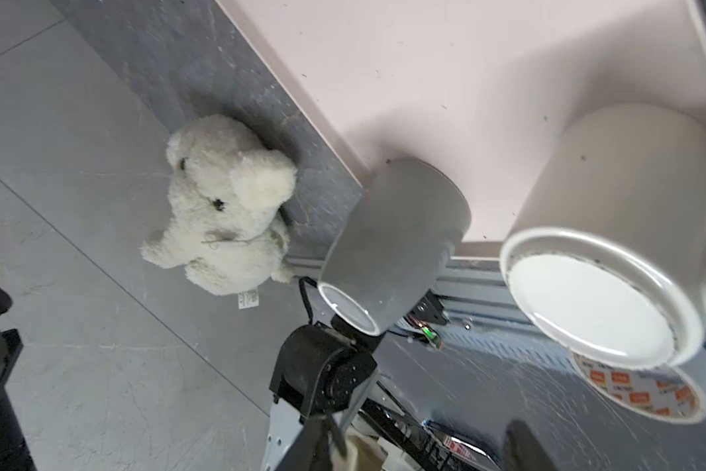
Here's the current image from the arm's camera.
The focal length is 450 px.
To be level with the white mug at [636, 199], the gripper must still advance 8.4 centimetres.
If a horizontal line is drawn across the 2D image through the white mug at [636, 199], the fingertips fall below it.
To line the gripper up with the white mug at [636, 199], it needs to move 8.5 centimetres right.
